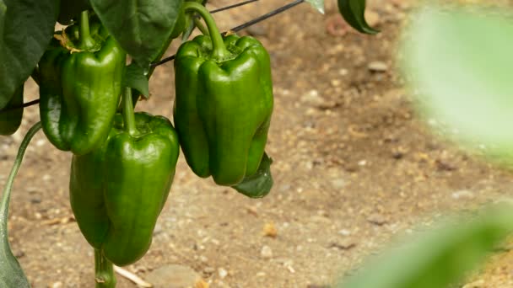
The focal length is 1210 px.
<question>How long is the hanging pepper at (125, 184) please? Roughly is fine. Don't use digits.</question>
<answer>Ten centimetres</answer>
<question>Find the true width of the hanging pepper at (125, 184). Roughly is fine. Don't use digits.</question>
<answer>Seven centimetres</answer>
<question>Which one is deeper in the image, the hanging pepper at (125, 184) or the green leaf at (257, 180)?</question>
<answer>The green leaf</answer>
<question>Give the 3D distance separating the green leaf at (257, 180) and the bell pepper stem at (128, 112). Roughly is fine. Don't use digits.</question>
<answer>Seventeen centimetres</answer>
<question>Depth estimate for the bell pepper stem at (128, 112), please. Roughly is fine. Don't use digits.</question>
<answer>Eighty centimetres</answer>
